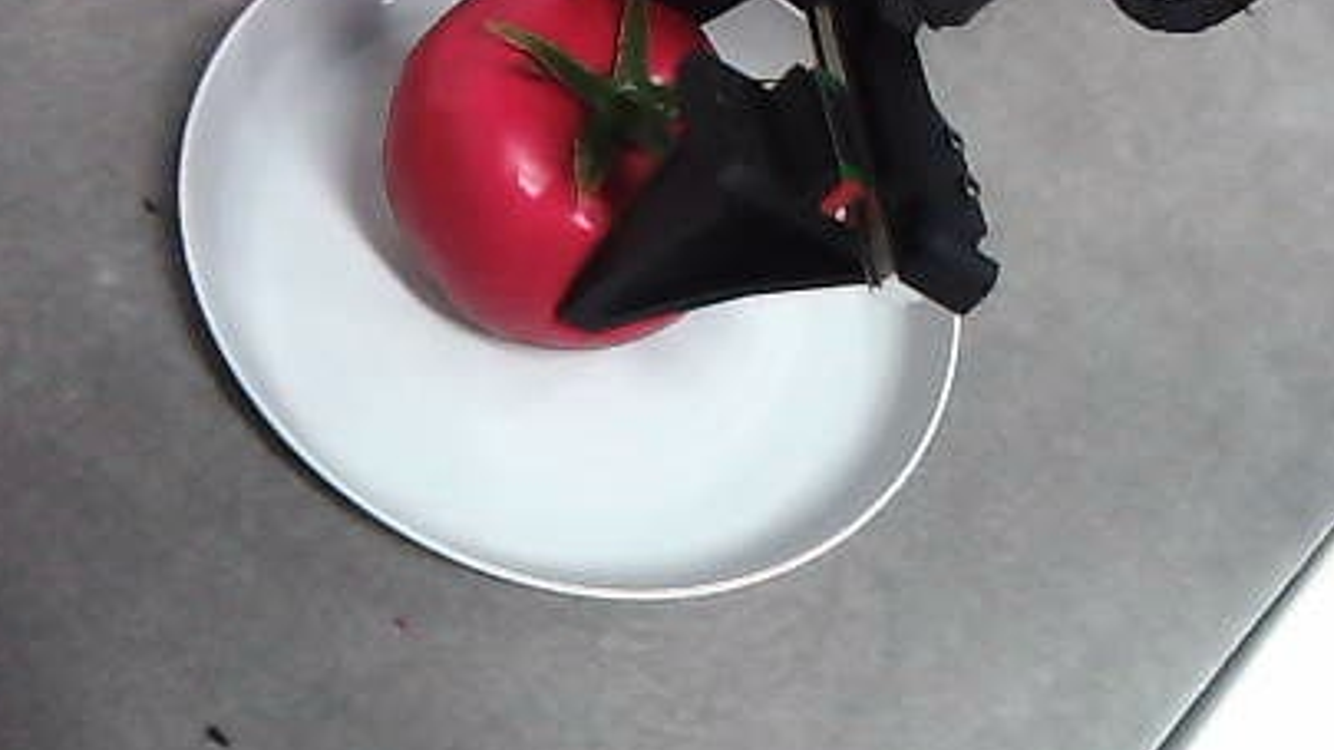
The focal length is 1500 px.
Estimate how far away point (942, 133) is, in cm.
29.8
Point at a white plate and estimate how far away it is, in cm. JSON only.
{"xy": [691, 460], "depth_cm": 35.8}
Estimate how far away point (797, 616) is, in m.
0.358
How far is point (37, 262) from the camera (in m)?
0.323
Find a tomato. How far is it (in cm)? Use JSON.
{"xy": [516, 156], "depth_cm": 30.2}
